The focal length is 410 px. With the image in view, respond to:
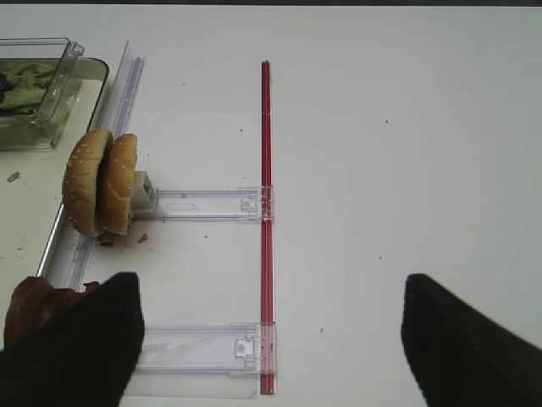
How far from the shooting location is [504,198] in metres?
0.42

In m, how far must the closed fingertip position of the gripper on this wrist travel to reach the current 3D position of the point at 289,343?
0.23

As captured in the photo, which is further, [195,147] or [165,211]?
[195,147]

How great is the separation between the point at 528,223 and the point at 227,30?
444 millimetres

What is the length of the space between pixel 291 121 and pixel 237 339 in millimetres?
254

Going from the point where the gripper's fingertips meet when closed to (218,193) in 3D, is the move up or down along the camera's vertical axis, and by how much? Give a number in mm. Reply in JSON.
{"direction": "up", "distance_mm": 30}

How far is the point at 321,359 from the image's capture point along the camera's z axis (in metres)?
0.32

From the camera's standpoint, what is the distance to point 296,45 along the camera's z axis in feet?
1.86

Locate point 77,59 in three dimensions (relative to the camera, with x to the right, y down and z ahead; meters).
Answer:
(-0.233, -0.156, 0.496)

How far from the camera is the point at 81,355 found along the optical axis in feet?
0.28

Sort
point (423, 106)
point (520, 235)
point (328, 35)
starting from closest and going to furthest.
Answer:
1. point (520, 235)
2. point (423, 106)
3. point (328, 35)

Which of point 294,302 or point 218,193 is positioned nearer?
point 294,302

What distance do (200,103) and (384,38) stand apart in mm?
277

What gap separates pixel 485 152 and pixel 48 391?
475 mm

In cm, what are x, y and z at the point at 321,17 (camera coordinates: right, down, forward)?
(7.0, -25.4, 60.9)

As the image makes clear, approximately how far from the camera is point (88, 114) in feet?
1.57

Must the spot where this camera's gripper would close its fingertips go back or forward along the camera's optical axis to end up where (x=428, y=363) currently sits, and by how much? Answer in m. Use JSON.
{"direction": "back", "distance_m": 0.017}

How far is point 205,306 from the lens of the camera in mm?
346

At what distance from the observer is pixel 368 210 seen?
1.335ft

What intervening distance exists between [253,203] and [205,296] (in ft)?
0.34

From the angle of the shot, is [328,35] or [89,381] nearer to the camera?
[89,381]

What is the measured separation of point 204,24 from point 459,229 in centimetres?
43.6

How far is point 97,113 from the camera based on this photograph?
0.47 meters

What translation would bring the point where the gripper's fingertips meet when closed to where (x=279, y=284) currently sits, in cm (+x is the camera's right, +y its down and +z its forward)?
(0.5, 4.8, 24.0)

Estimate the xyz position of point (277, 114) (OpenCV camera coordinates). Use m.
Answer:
(0.005, -0.089, 0.486)

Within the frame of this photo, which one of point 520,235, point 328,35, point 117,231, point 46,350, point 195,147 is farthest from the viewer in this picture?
point 328,35

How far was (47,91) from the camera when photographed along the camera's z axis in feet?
1.46
